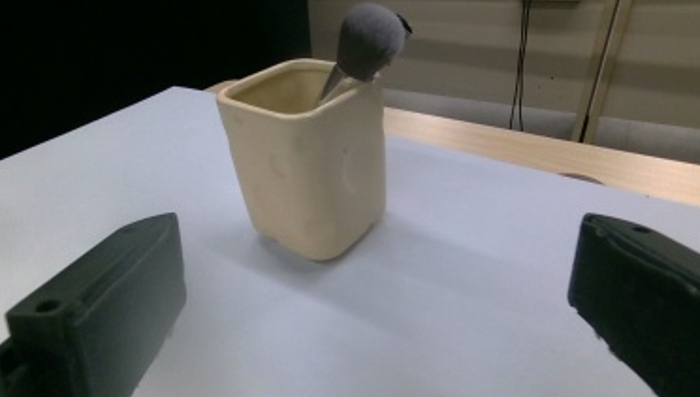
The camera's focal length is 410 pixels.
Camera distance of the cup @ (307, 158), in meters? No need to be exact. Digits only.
0.22

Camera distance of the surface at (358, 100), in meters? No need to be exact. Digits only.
0.23

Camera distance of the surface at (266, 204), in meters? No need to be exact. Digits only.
0.26

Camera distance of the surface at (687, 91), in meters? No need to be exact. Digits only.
1.16

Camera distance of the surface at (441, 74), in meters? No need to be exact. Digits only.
1.50

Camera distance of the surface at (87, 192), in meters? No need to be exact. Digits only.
0.38

